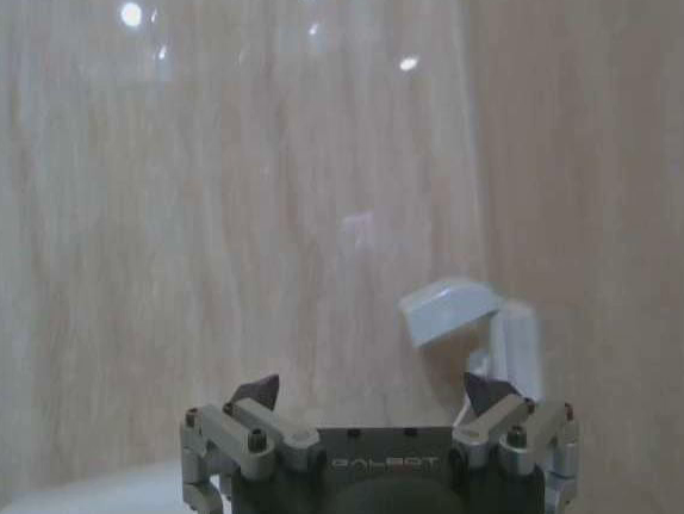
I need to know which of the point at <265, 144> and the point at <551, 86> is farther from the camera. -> point at <265, 144>
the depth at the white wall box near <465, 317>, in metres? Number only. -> 0.427
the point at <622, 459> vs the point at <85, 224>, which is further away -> point at <85, 224>
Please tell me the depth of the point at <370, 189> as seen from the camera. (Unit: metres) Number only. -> 0.590
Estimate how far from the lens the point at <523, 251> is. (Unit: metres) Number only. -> 0.536
